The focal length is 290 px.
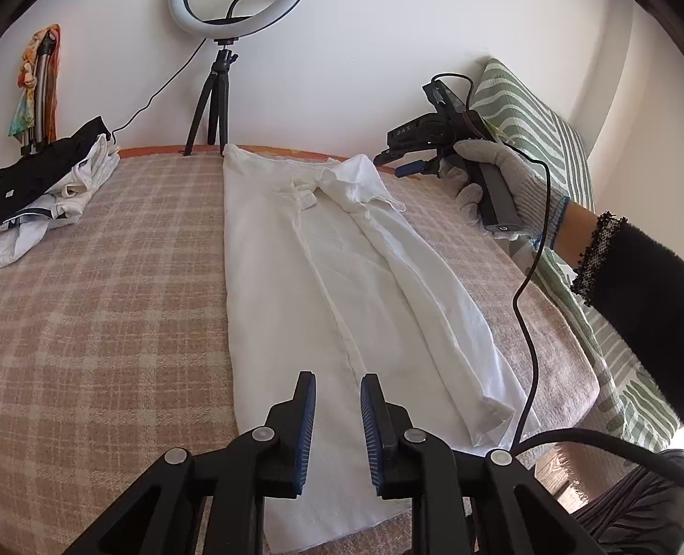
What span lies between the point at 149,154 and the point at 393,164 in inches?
21.96

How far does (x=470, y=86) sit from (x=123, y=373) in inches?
32.36

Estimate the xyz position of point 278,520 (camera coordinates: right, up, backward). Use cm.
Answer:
(-3.1, -12.1, -10.3)

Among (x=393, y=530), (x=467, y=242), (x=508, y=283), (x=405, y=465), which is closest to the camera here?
(x=405, y=465)

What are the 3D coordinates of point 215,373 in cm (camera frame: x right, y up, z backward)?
(-8.0, -5.9, -16.2)

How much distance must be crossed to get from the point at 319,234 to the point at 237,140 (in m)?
0.377

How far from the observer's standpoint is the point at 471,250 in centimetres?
42.6

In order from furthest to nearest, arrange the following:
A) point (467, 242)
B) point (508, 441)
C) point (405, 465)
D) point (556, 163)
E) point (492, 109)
point (556, 163) > point (492, 109) > point (467, 242) > point (508, 441) > point (405, 465)

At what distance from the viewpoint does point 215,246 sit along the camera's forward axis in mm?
255

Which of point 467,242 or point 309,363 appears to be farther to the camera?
point 467,242

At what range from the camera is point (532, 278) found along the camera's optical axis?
0.453 metres

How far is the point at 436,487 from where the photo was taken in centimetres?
5.3

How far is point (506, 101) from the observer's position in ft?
1.598

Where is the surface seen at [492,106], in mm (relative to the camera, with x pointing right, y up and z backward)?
(348, 404, -512)

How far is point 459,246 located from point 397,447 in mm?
400

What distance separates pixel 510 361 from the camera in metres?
0.255

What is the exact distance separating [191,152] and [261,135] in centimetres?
16.8

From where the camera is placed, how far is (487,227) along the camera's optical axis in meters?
0.268

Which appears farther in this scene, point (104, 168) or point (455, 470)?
point (104, 168)

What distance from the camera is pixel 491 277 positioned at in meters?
0.381

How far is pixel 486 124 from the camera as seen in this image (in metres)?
0.257

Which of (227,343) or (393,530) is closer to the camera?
(393,530)

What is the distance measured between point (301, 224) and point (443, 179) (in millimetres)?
173
